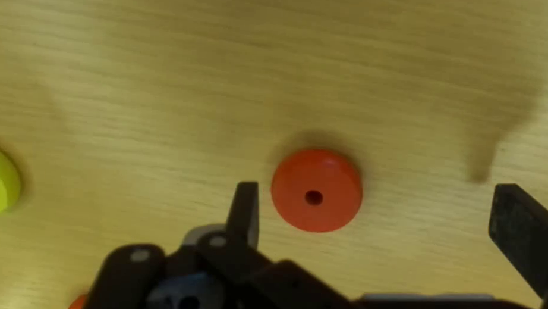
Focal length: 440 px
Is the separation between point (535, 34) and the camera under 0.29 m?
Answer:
Yes.
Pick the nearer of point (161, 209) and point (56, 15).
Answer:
Point (56, 15).
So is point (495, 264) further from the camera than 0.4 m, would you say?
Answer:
No.
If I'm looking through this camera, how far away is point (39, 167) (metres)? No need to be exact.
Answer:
0.21 m.
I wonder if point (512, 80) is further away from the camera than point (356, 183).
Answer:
No.
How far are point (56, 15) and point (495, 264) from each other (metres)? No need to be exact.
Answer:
0.21 m.
